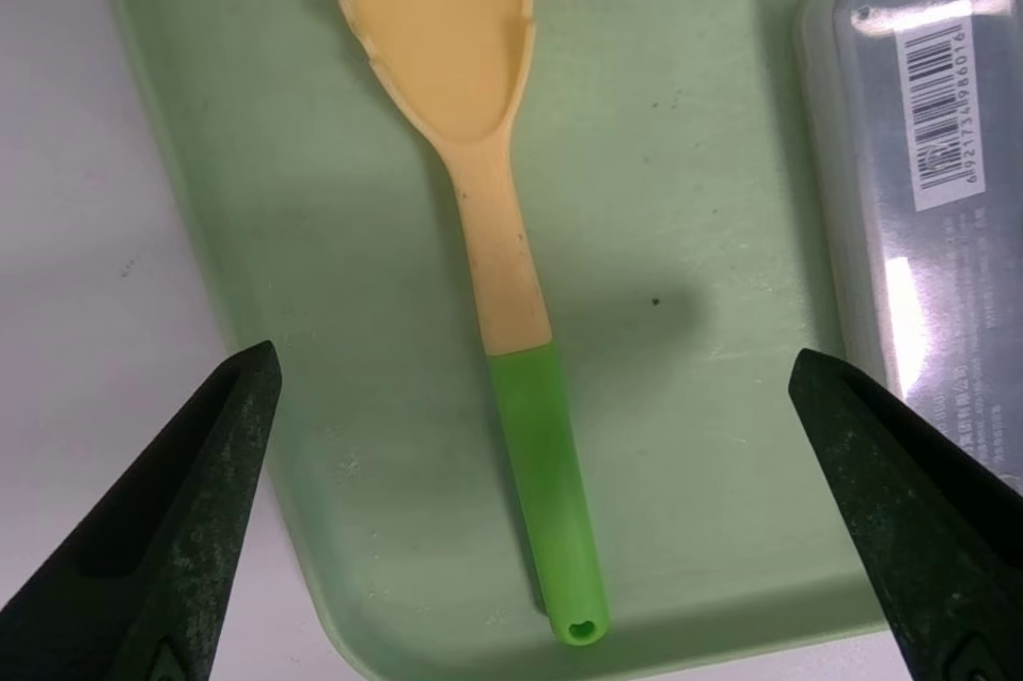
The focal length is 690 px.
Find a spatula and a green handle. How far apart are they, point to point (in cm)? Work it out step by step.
Spatula: pixel (450, 46), depth ≈ 12.4 cm
Green handle: pixel (525, 371), depth ≈ 14.0 cm
Difference across the image ≈ 6.1 cm
Depth difference = 14.0 - 12.4 = 1.6 cm
Straight-line distance = √(difference across the image² + depth difference²) = √(6.1² + 1.6²) = 6.3 cm
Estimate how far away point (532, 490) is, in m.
0.150
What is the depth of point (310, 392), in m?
0.154
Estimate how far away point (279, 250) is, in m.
0.144
